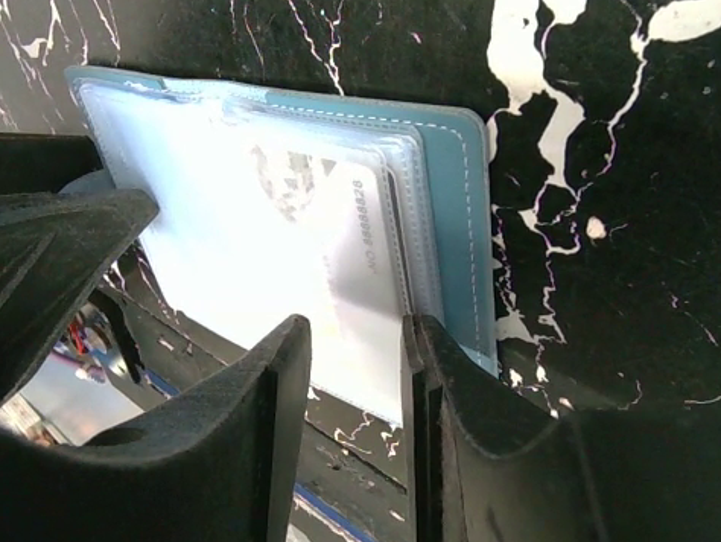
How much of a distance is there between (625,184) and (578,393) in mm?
58

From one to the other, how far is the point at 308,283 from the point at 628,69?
105 mm

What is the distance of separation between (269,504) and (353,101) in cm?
8.5

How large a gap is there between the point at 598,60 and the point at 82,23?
16.4cm

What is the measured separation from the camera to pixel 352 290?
16.0 cm

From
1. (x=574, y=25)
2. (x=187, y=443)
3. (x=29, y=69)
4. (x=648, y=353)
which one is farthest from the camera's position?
(x=29, y=69)

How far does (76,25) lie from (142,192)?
0.06m

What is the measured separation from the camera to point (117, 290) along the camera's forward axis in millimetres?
311

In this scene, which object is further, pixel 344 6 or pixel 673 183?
pixel 344 6

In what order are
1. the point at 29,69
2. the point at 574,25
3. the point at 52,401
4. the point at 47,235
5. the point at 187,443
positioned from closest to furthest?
the point at 187,443 < the point at 574,25 < the point at 47,235 < the point at 29,69 < the point at 52,401

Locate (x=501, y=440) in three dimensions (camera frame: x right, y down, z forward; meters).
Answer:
(0.016, 0.020, 0.069)

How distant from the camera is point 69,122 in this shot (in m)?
0.24

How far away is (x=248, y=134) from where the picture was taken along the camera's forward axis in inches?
6.02

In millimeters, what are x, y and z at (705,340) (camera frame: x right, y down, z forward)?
(66, 13, 112)

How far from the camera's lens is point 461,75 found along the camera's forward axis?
0.373ft

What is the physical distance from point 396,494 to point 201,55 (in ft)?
0.59

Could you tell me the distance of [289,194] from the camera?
155 millimetres

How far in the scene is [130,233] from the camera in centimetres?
20.8

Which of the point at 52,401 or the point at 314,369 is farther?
the point at 52,401

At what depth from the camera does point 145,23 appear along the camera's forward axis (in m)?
0.17

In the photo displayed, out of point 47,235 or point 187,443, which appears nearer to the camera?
point 187,443

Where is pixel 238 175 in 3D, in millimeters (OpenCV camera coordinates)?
(-34, -26, 166)

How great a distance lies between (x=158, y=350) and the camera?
0.34 m
